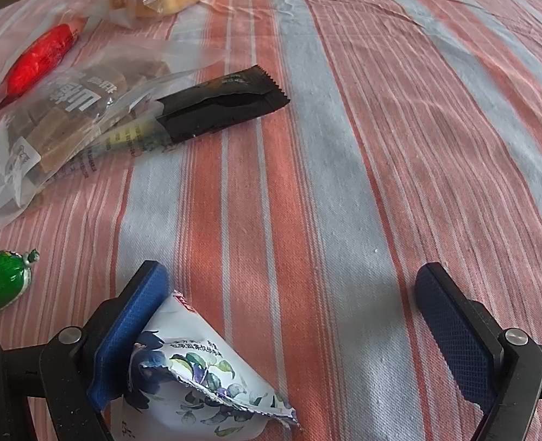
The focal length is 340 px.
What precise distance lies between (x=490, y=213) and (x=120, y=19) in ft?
0.939

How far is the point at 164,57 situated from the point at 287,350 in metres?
0.190

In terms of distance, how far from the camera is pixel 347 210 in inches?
5.25

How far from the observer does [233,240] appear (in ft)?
0.426

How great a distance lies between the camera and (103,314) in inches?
3.27

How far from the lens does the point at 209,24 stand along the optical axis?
8.48 inches

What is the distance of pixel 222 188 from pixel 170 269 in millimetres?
41

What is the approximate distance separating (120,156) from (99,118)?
0.023 metres

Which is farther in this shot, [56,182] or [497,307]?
[56,182]

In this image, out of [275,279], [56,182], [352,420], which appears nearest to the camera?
[352,420]

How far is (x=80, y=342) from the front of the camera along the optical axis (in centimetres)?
7.0

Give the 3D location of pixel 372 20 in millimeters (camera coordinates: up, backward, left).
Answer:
(149, -211, -77)

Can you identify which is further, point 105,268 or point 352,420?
point 105,268

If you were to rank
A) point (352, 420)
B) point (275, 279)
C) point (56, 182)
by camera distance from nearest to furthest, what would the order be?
point (352, 420) < point (275, 279) < point (56, 182)

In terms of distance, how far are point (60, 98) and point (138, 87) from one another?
4.4cm

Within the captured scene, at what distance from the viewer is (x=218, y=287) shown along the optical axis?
0.395 feet

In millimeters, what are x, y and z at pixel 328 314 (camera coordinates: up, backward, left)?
(-33, -113, -20)

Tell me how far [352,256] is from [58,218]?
0.134 metres

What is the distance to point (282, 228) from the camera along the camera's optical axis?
131 millimetres

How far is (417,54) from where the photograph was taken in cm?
18.7

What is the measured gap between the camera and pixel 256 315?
115mm

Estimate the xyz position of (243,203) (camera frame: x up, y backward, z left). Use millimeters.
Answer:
(7, -138, 12)

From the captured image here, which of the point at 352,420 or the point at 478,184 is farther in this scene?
the point at 478,184
